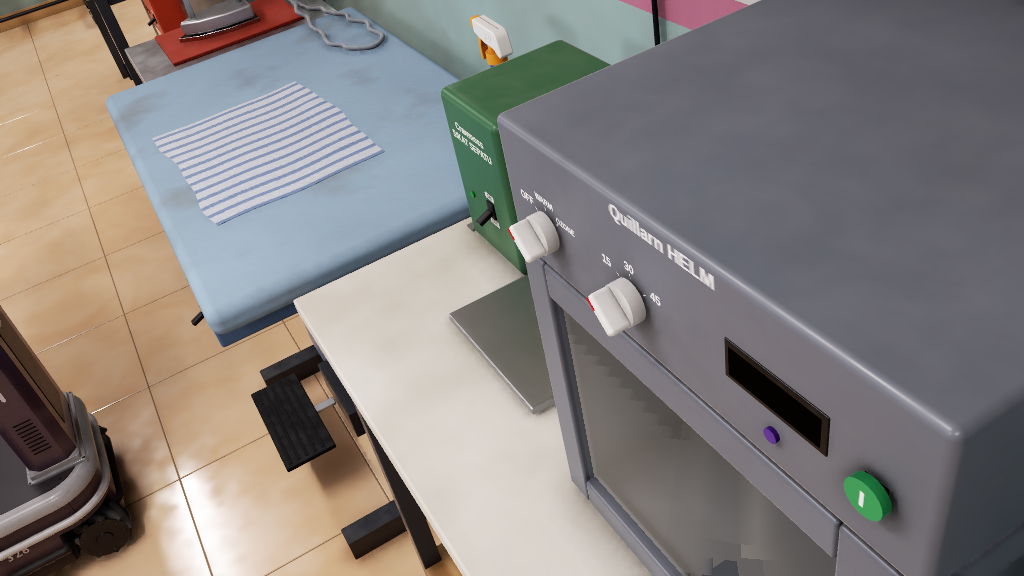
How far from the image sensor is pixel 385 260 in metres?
1.299

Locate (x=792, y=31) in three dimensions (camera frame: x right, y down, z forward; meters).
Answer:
(0.213, -0.195, 0.665)

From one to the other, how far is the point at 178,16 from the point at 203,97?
0.706m

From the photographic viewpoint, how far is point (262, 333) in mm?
2614

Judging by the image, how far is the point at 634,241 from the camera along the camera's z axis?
0.536 metres

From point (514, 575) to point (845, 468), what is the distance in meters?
0.479

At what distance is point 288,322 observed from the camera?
2.633 meters

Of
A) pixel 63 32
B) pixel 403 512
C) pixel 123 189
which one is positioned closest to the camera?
pixel 403 512

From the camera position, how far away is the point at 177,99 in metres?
1.916

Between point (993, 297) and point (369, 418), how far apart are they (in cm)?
76.7

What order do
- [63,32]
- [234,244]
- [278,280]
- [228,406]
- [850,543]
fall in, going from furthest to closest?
[63,32], [228,406], [234,244], [278,280], [850,543]

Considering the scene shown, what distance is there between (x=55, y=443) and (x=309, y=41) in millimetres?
1066

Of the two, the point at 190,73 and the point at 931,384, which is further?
the point at 190,73

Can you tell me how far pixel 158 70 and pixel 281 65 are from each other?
1.186 ft

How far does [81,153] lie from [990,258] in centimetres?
405.9

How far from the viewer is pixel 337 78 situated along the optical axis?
185.0 cm

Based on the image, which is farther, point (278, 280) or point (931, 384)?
point (278, 280)

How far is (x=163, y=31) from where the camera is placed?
8.049ft

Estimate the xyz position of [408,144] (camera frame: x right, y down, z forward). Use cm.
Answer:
(-18.6, -25.7, 156.7)

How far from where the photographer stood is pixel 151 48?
7.319 feet

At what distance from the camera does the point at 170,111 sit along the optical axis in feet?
6.141

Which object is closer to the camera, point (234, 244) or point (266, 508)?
point (234, 244)

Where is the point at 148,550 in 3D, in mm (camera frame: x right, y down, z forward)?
(-852, 615, 2049)
